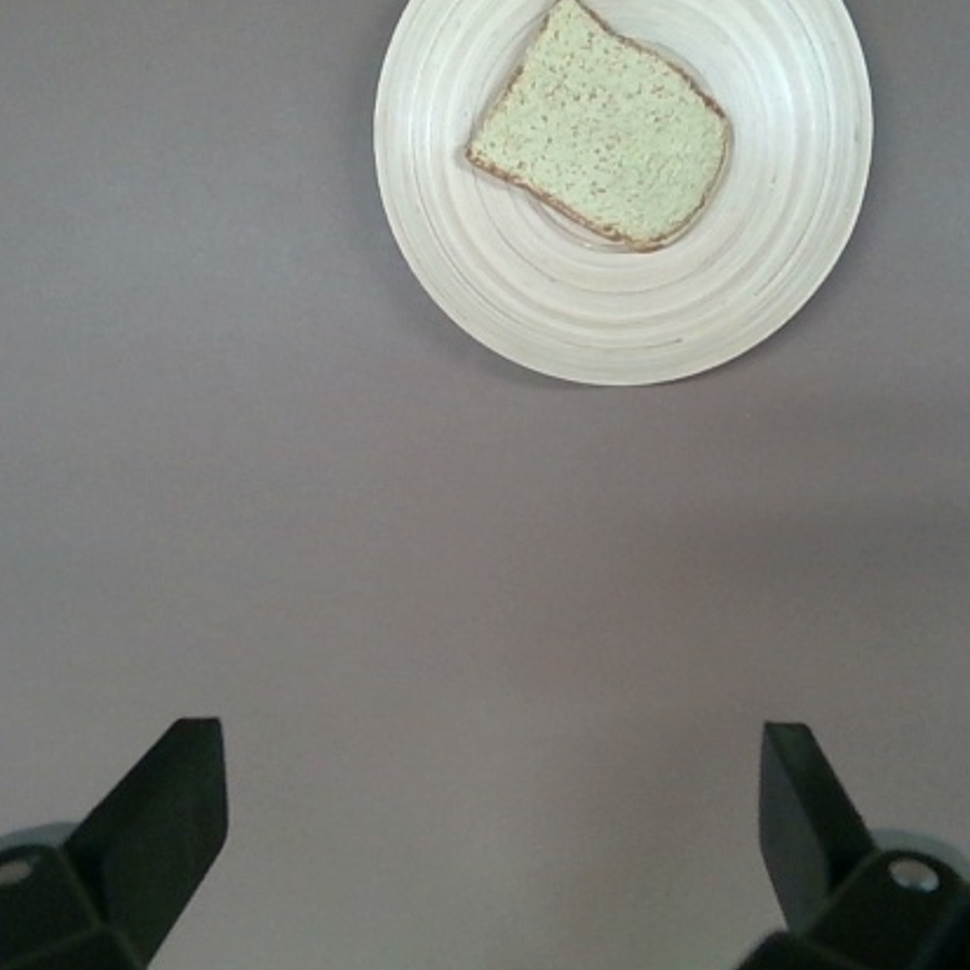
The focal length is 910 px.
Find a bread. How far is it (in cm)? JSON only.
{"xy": [604, 123], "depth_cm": 55.6}
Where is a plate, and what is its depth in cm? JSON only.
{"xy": [792, 212], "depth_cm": 56.2}
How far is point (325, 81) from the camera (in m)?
0.591
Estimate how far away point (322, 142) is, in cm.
59.6
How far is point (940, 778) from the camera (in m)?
0.636
